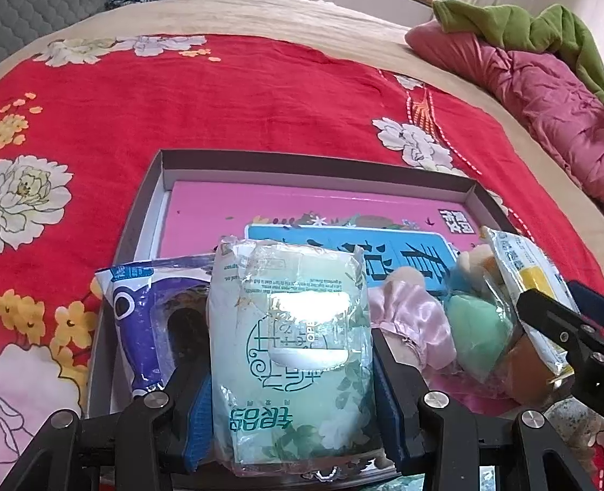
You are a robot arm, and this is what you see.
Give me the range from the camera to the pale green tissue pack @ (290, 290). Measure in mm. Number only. 105
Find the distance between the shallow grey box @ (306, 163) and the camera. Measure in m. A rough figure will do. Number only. 0.27
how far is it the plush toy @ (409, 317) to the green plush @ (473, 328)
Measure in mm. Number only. 52
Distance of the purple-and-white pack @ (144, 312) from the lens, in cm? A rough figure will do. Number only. 12
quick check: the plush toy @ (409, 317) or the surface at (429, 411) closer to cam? surface at (429, 411)
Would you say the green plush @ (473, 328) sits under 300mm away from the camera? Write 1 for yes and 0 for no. 1
